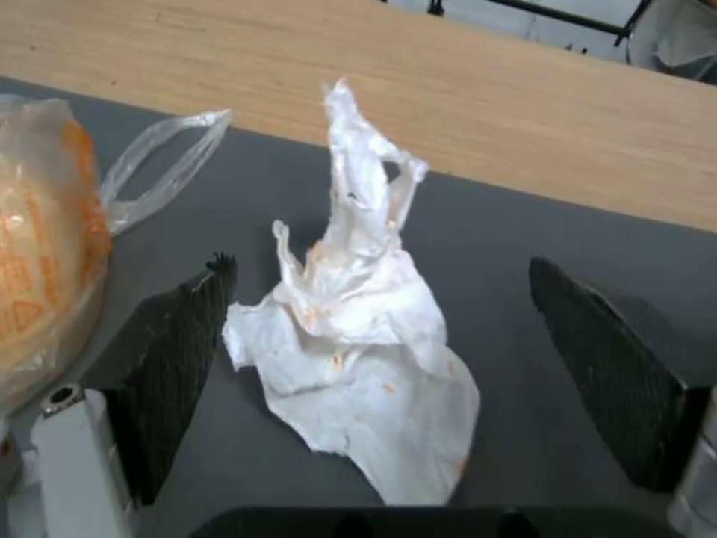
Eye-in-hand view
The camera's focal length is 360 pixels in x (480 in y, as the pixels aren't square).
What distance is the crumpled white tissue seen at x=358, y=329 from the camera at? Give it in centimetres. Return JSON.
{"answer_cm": 14.1}
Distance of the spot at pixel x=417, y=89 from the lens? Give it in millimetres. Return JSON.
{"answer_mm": 299}
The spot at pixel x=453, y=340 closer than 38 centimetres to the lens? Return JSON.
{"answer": true}
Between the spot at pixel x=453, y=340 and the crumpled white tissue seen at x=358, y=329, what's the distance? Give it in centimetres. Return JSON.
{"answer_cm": 5.6}
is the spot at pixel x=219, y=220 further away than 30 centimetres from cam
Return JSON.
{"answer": false}
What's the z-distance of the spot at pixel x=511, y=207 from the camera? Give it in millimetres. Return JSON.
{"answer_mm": 237}
